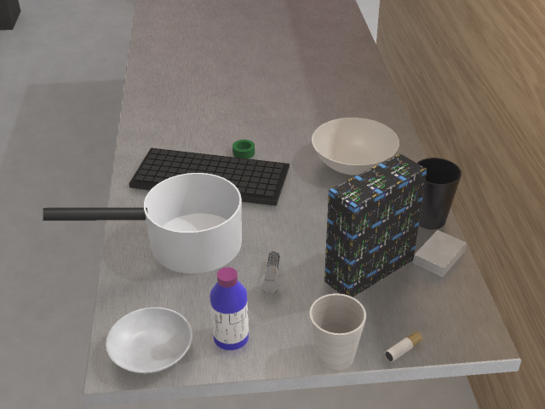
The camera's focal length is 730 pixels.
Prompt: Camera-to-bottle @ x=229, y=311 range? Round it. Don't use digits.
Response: Four feet

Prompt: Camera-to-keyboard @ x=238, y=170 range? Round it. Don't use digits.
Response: Five feet

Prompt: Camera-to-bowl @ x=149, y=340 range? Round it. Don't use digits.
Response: Four feet

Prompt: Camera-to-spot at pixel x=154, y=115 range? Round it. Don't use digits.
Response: Six feet

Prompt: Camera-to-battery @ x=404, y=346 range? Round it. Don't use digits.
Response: Four feet

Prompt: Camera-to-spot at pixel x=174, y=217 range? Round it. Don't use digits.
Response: Five feet

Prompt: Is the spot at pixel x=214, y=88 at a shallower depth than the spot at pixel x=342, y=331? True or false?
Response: False

